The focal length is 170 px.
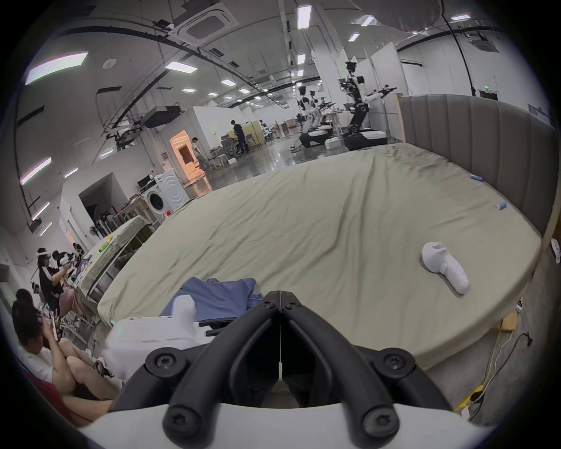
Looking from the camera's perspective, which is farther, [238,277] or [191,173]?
[191,173]

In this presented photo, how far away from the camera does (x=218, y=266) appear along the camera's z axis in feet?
1.51

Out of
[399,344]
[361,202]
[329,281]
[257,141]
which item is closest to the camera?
[399,344]

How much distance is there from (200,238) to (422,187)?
0.89 meters

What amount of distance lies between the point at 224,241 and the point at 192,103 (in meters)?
9.10

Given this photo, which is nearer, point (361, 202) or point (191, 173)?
point (361, 202)

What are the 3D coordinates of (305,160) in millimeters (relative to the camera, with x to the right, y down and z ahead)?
(463, -1206, 2937)

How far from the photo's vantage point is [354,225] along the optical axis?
0.42m

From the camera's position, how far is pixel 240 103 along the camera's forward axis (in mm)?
6466

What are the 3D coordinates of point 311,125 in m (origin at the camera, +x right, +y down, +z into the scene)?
(0.765, -2.474, 3.642)

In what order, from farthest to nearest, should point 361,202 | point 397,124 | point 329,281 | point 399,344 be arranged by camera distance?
point 397,124 → point 361,202 → point 329,281 → point 399,344

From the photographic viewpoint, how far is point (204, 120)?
19.447ft

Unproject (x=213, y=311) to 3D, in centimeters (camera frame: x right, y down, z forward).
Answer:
(-14.4, 18.6, 30.7)

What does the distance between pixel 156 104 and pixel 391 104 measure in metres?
8.89

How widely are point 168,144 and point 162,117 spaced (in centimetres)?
160.0

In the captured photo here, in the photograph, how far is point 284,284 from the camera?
1.123 ft

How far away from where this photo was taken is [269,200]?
72.7 centimetres

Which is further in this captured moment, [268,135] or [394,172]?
[268,135]

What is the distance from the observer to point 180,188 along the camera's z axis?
2.83m

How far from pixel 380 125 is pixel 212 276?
13.498 ft

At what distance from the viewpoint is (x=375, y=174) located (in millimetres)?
621

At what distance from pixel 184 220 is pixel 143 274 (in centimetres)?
45.9

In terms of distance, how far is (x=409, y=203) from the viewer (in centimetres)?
40.9
